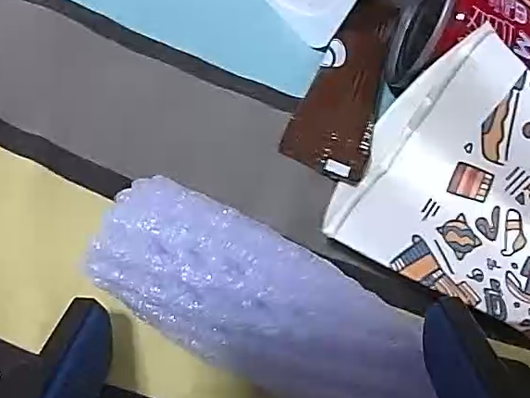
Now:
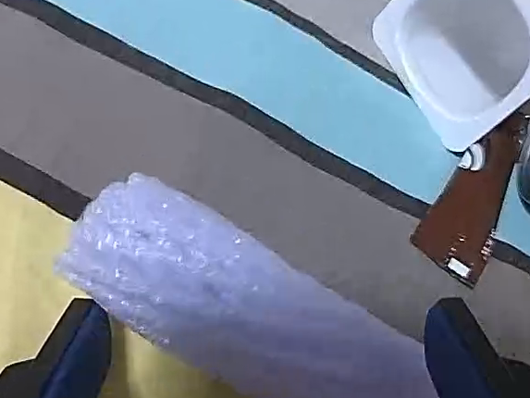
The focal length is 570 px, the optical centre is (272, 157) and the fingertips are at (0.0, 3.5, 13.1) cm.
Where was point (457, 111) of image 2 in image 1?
[308, 6]
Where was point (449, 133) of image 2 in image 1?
[306, 29]
